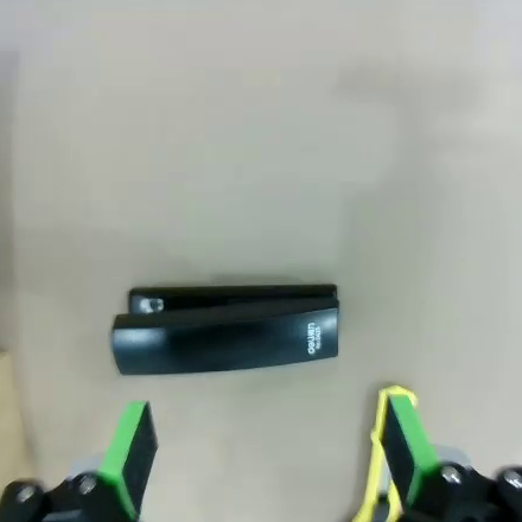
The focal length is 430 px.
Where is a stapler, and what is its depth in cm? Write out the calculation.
Position in the image: (223, 331)
Edge pixels: (111, 331), (337, 327)
Apparent span = sqrt((337 - 111)^2 + (331 - 327)^2) = 226 px
Real span: about 11.0 cm
Distance from the camera = focal length * real span / apparent span = 430 * 11.0 / 226 = 20.9 cm
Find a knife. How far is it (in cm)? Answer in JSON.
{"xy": [375, 490], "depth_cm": 26.9}
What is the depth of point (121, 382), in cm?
26.6
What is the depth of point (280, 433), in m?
0.268
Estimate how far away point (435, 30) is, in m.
0.189
